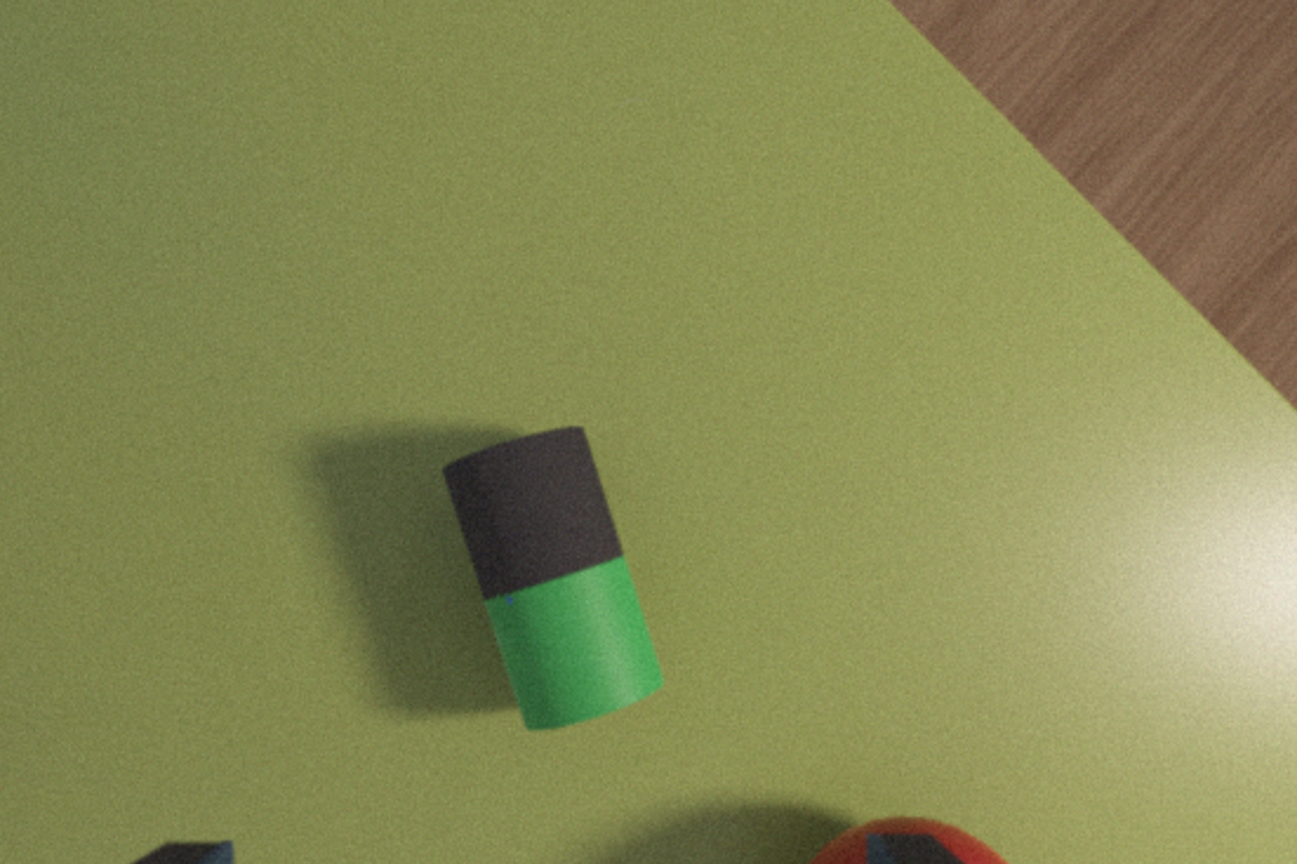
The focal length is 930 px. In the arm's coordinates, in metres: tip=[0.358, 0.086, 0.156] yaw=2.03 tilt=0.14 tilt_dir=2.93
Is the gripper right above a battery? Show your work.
Battery: pixel (554, 577)
Going straight down, the gripper lands at: (560, 706)
Offset right in the image ~ -0.001 m
Offset up in the image ~ 0.033 m
Image right, in the arm's axes = (cos(yaw), sin(yaw)) = (cos(2.03), sin(2.03)) = (-0.443, 0.896)
Image up, in the arm's axes = (-sin(yaw), cos(yaw)) = (-0.896, -0.443)
Move = offset right * image right + offset up * image up = -0.001 * (-0.443, 0.896) + 0.033 * (-0.896, -0.443) = (-0.029, -0.016) m
Target = tip + move = (0.358, 0.086) + (-0.029, -0.016) = (0.329, 0.070) m
Length of the move = sqrt((-0.029)**2 + (-0.016)**2) = 0.033 m
Lined up (within 0.02 m)? 0.033 >= 0.02, so no
